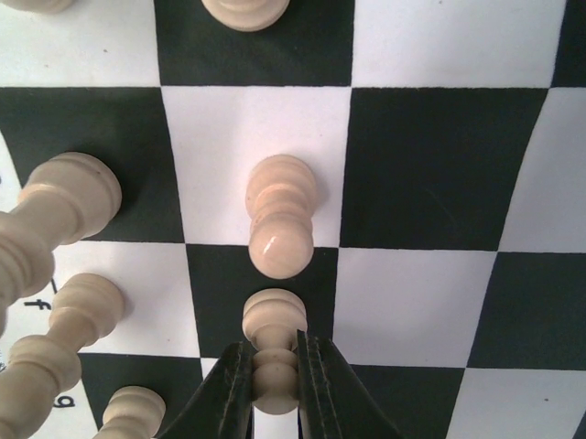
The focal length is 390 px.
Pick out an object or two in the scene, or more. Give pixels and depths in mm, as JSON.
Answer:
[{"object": "board", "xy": [433, 165], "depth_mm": 85}]

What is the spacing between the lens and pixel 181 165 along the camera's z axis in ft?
0.28

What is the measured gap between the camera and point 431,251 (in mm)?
94

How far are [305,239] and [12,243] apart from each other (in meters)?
0.05

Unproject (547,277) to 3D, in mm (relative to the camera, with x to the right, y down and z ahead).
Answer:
(61, 14, 97)

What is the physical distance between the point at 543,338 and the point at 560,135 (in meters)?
0.06

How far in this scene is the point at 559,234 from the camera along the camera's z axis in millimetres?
92

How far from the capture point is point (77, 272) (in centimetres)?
9.8

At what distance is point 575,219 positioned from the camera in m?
0.09

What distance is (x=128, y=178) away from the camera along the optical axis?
8.6 centimetres

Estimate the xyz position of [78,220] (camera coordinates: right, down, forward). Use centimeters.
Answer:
(-4.3, 0.0, 7.6)

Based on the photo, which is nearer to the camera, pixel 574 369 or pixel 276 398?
pixel 276 398

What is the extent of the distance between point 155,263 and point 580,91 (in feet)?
0.32

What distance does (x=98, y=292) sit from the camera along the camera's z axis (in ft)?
0.31

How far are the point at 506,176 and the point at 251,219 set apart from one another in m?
0.06

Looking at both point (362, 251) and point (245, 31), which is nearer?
point (245, 31)

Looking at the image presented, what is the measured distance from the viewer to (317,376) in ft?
0.24
